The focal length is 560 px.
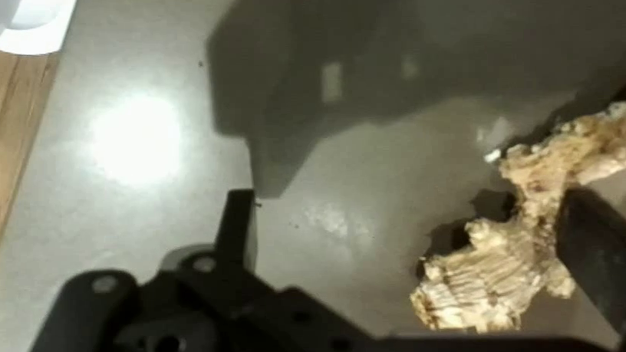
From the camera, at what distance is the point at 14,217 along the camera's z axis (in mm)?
175

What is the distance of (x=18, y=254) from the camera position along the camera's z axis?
0.181 m

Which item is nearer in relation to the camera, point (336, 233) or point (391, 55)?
point (391, 55)

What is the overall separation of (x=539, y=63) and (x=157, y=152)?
113 millimetres

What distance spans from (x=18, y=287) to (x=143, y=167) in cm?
6.5

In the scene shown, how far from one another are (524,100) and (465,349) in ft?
0.301

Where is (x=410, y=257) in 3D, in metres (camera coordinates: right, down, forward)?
(0.032, 0.027, 0.187)

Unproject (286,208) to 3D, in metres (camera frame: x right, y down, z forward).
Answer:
(-0.008, 0.010, 0.176)

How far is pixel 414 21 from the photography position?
0.151 meters

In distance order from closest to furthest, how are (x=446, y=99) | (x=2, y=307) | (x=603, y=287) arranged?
(x=603, y=287) < (x=446, y=99) < (x=2, y=307)

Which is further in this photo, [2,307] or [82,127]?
[2,307]

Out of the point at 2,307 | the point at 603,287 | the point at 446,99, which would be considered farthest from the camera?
the point at 2,307

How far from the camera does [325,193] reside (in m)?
0.175

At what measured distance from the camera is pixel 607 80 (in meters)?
0.161

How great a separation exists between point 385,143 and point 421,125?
0.038 feet

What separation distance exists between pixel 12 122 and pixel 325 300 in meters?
1.122

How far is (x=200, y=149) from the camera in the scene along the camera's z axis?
0.546ft

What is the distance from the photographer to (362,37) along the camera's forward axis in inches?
6.01

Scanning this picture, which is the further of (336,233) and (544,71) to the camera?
(336,233)

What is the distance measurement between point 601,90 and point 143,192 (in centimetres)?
13.8

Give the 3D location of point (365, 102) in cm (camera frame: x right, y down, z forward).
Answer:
(1.5, -2.1, 16.1)

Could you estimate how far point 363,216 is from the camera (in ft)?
0.587

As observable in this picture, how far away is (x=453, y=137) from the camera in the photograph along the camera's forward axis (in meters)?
0.167
